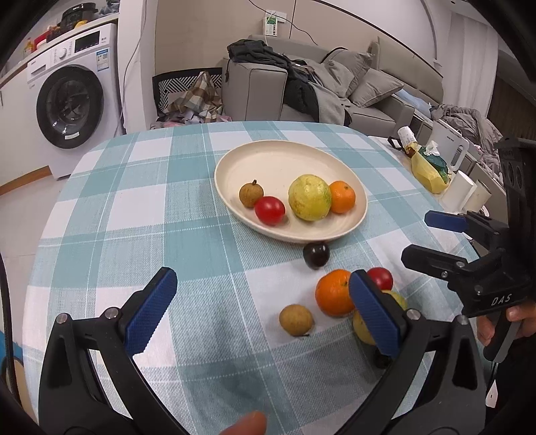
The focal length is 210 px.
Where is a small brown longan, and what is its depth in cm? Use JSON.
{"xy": [295, 320], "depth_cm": 16.0}
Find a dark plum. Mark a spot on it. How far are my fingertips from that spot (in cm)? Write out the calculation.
Where the fingertips would meet: pixel (261, 263), depth ≈ 13.1 cm
Dark plum: pixel (316, 255), depth ≈ 21.7 cm
Ahead = object depth - fingertip depth = 21.7 - 13.1 = 8.6 cm
Right of the fingertips ≈ 6.0 cm
Down from the fingertips ≈ 1.5 cm
Straight-line distance = √(ahead² + right² + down²) = √(8.6² + 6.0² + 1.5²) = 10.6 cm
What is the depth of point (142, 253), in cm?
21.1
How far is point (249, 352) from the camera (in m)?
0.156
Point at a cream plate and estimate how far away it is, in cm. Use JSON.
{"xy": [268, 157], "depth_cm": 36.9}
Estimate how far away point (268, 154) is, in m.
0.373
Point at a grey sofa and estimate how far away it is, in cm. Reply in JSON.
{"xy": [370, 118], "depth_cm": 128.3}
